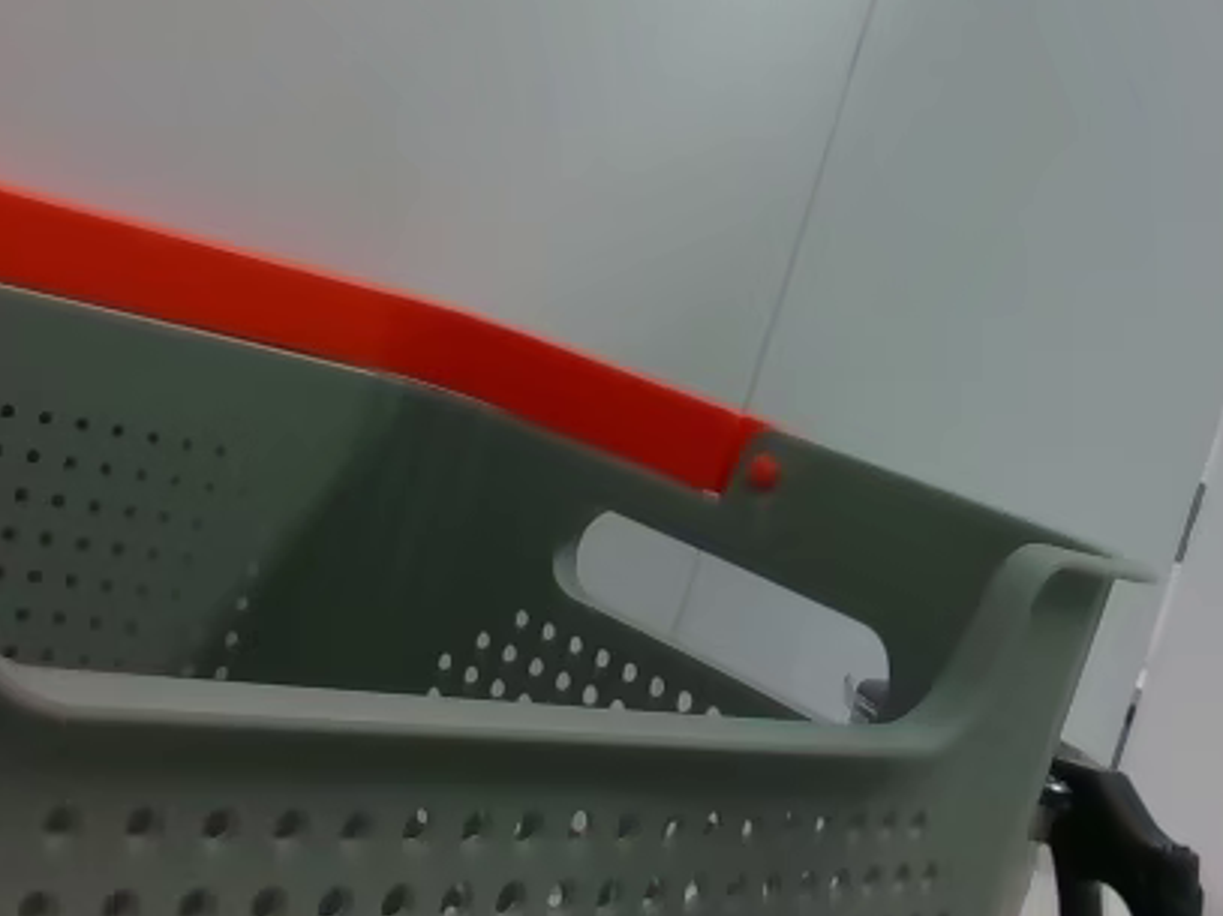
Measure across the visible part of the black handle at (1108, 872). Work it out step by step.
Actual span ≈ 4.1 cm
Edges: (1056, 872), (1197, 872)
Span in the image = 1197 - 1056 = 141 px
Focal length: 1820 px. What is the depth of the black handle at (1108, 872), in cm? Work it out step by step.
Distance from the camera = focal length · actual span / span in the image = 1820 · 4.1 / 141 = 52.9 cm
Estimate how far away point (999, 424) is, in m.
0.799
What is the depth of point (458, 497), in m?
0.520
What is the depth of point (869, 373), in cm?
72.5
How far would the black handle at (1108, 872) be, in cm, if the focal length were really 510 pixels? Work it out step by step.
Distance from the camera = focal length · actual span / span in the image = 510 · 4.1 / 141 = 14.8 cm
